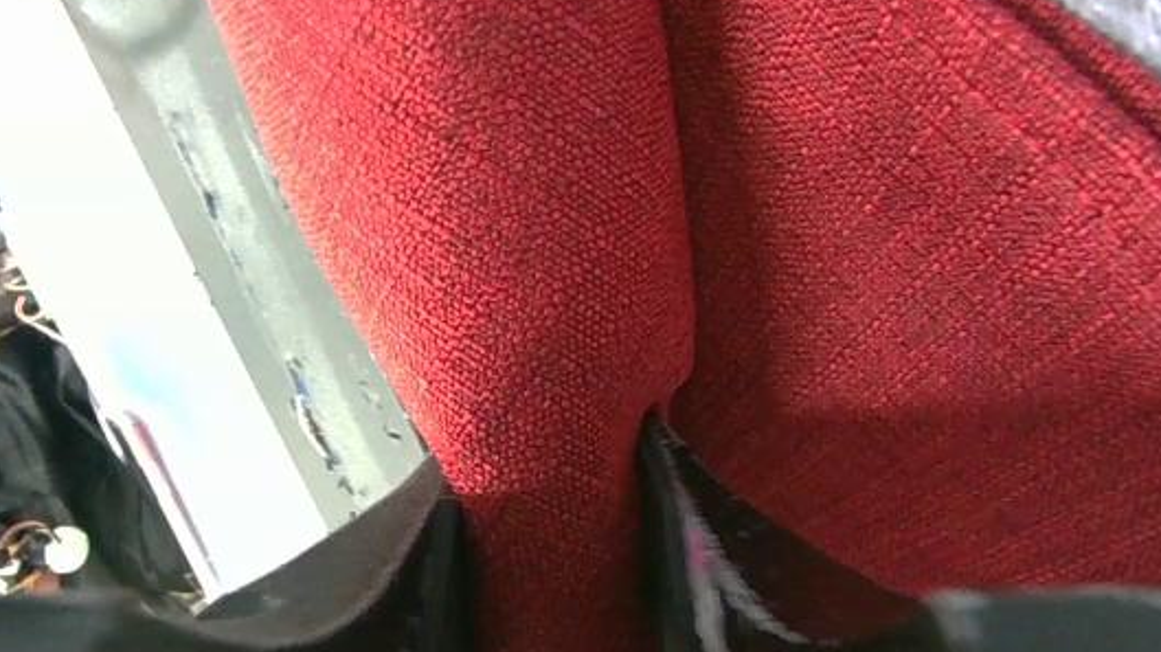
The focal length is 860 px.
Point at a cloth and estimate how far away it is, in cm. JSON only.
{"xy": [650, 108], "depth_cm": 10.2}
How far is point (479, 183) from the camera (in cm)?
9.5
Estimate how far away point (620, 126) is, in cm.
9.9
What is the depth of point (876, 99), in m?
0.092
